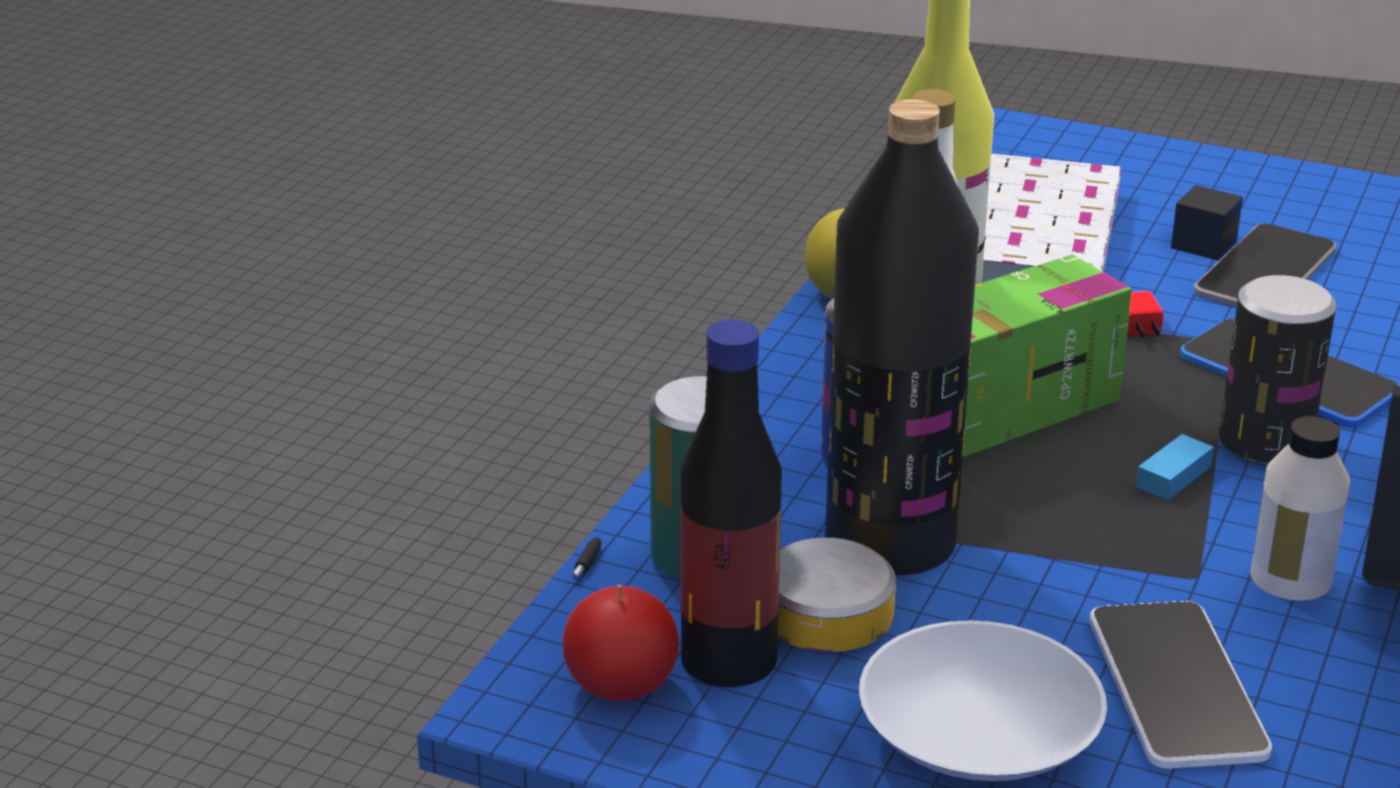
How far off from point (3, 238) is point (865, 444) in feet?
7.18

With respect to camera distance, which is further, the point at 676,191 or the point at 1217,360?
the point at 676,191

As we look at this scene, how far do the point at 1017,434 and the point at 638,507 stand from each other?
0.28 m

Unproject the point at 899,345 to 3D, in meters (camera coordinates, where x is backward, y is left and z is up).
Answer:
(-1.382, -0.123, 0.030)

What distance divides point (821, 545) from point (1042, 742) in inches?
7.99

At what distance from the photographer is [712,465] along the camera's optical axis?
129.7 cm

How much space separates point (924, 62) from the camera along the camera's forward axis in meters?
1.62

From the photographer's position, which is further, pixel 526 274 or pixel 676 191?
pixel 676 191

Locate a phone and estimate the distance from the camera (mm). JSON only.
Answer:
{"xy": [1264, 259], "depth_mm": 1842}

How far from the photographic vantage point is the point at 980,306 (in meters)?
1.59

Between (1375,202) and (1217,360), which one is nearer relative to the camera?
(1217,360)

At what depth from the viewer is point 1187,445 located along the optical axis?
1577 mm

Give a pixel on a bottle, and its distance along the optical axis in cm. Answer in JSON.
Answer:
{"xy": [1301, 513], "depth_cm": 141.5}

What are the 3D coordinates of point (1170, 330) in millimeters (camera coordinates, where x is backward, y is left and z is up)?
(-1756, -368, 50)

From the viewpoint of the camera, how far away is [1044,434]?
5.320 ft

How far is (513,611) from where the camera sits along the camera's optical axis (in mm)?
2498

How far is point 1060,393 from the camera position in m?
1.62

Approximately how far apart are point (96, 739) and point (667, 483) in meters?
1.10

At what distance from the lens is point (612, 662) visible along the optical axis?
1.32m
